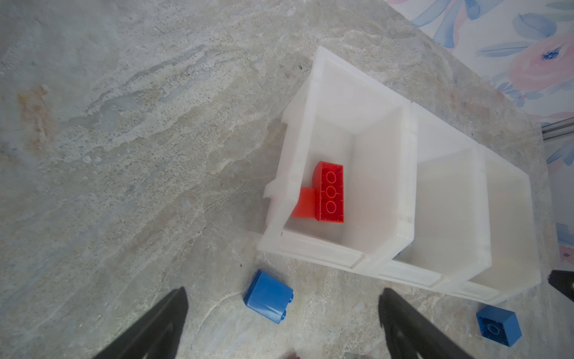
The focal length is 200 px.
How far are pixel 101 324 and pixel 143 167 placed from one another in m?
0.121

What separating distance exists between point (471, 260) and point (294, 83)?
0.284m

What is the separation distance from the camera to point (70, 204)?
163 millimetres

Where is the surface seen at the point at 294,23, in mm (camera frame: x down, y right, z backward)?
(-209, 16, -285)

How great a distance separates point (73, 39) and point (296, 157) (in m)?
0.228

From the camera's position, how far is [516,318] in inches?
11.70

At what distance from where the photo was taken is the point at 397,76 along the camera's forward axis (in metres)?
0.348

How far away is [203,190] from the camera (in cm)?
20.1

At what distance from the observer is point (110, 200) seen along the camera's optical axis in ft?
0.566

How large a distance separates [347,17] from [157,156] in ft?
1.148

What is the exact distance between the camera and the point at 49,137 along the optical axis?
6.51 inches

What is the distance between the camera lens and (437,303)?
28.4 centimetres

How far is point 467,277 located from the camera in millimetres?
227

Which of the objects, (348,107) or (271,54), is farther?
(271,54)

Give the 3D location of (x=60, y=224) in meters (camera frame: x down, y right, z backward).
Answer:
(0.032, -0.176, -0.158)

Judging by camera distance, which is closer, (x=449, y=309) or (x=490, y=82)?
(x=449, y=309)

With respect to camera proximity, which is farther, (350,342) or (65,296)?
(350,342)

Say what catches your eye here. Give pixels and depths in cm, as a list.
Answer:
- loose blue brick (268,297): 19.0 cm
